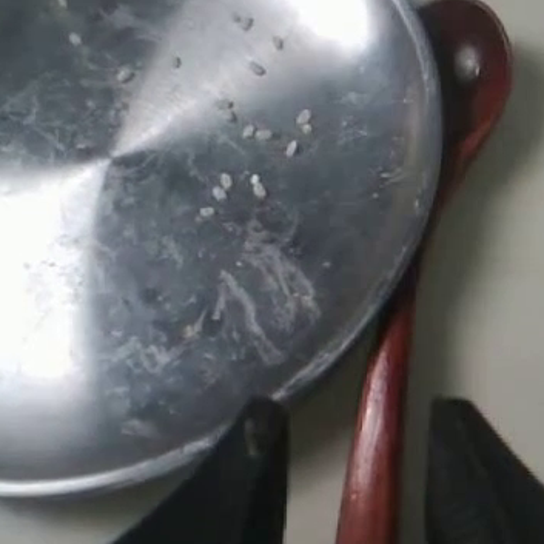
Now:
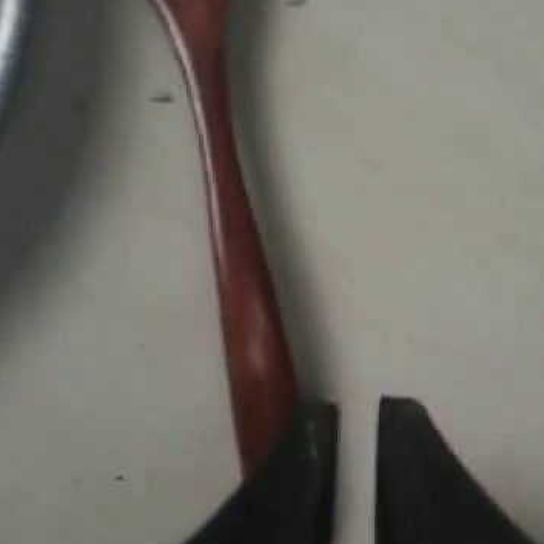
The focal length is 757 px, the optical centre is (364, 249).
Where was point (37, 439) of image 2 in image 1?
[518, 383]
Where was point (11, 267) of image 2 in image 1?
[462, 270]
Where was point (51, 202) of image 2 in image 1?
[474, 222]
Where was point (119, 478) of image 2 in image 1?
out of view
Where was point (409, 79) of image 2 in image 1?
out of view
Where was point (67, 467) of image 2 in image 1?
out of view
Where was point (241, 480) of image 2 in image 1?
on the gripper
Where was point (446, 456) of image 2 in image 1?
on the gripper
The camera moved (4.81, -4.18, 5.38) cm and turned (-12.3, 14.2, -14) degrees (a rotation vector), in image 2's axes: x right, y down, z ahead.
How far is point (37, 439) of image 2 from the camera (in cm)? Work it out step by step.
Same point in image 1: (518, 383)
Lens distortion: small
With the camera's turn undone = (518, 383) rotated by (12.3, -14.2, 14) degrees = (312, 229)
Disparity in x = 312 - 37 = 275 px
Pixels from centre = 312 - 364 = -52 px
Depth = (focal length × move right - pixels from centre × move ahead) / disparity = (757 × 4.81 - (-52) × 5.38) / 275 = (3641.17 - (-279.76)) / 275 = 3920.93 / 275 = 14.3 cm
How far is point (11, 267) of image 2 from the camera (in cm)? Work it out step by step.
Same point in image 1: (462, 270)
Lens distortion: small
With the camera's turn undone = (462, 270) rotated by (12.3, -14.2, 14) degrees = (287, 107)
Disparity in x = 287 - 11 = 276 px
Pixels from centre = 287 - 364 = -77 px
Depth = (focal length × move right - pixels from centre × move ahead) / disparity = (757 × 4.81 - (-77) × 5.38) / 276 = (3641.17 - (-414.26)) / 276 = 4055.43 / 276 = 14.7 cm
